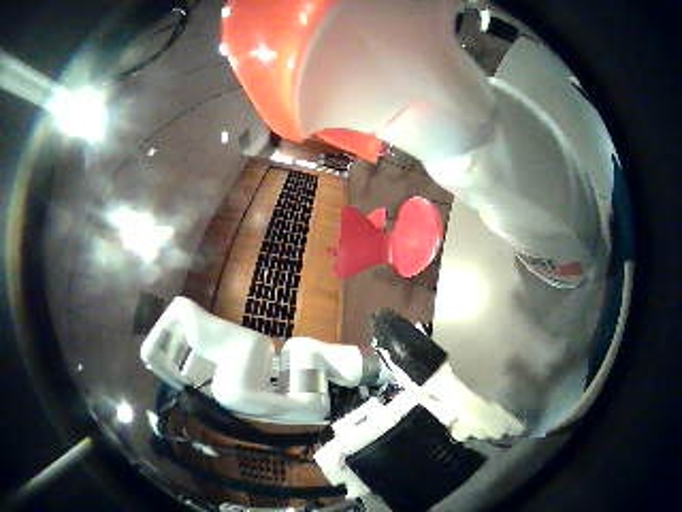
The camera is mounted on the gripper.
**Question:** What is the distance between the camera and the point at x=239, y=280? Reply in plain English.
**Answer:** Seen from the camera, the point at x=239, y=280 lies at a depth of 8.0 ft.

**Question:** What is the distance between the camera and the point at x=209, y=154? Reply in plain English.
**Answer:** Seen from the camera, the point at x=209, y=154 lies at a depth of 5.6 ft.

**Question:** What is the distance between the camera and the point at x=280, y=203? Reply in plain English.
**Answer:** Seen from the camera, the point at x=280, y=203 lies at a depth of 10.6 ft.

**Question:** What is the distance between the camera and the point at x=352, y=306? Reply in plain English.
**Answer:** Seen from the camera, the point at x=352, y=306 lies at a depth of 7.9 ft.

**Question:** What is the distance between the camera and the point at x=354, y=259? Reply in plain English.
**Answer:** Seen from the camera, the point at x=354, y=259 lies at a depth of 3.1 ft.

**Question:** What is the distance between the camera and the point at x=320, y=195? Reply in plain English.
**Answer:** Seen from the camera, the point at x=320, y=195 lies at a depth of 11.9 ft.

